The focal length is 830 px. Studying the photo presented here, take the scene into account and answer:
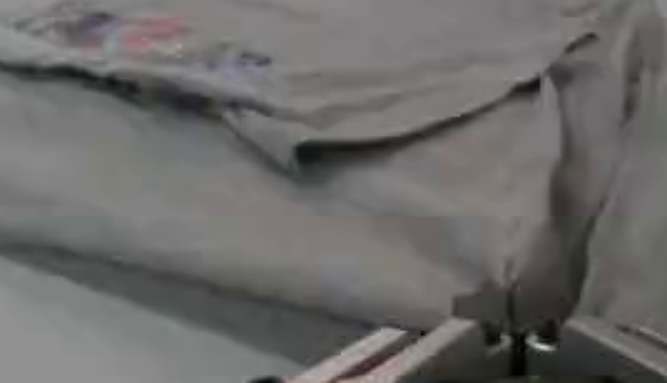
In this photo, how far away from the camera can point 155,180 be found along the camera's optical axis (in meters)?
0.33

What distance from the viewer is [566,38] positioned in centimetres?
38.7

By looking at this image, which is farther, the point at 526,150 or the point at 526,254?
the point at 526,150

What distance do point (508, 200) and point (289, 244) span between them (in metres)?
0.08

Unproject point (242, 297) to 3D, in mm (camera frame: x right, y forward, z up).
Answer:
(-28, 286, -34)

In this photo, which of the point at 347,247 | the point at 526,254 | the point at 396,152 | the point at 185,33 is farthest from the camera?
the point at 185,33

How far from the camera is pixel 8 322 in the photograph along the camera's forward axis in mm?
285

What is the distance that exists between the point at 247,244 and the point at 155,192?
0.05 m

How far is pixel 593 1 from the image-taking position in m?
0.44

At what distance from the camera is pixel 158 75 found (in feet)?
1.21

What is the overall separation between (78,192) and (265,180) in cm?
6.9

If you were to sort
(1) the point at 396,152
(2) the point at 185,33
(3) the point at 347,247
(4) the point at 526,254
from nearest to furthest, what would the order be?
(4) the point at 526,254
(3) the point at 347,247
(1) the point at 396,152
(2) the point at 185,33

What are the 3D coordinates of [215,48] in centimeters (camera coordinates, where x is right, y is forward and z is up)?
(-5.4, 40.6, 6.9)

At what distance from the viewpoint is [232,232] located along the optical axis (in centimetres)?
30.3

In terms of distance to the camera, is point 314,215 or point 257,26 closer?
point 314,215

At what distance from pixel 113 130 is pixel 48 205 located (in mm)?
49

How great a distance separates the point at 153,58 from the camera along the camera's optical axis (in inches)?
15.32

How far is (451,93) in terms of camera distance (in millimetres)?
355

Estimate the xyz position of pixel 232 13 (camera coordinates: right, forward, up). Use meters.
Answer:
(-0.051, 0.442, 0.093)

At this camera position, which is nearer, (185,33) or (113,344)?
(113,344)

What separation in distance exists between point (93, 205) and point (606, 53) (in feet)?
0.76

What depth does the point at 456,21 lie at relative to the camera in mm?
424

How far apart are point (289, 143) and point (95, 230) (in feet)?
0.25
